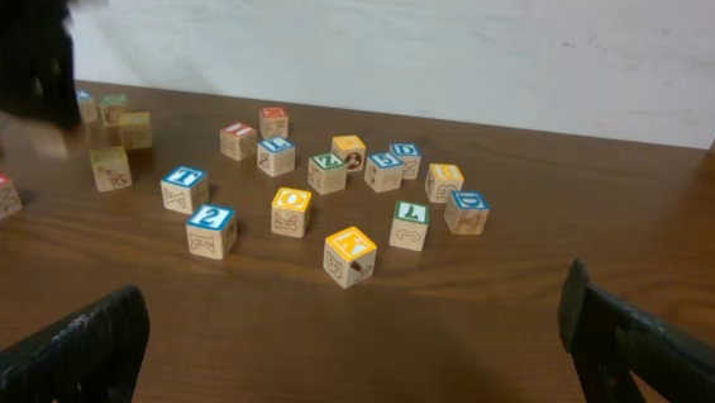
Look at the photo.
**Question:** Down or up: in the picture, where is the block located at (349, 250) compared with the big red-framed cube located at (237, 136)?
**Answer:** Down

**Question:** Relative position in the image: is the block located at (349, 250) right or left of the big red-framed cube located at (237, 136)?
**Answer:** Right

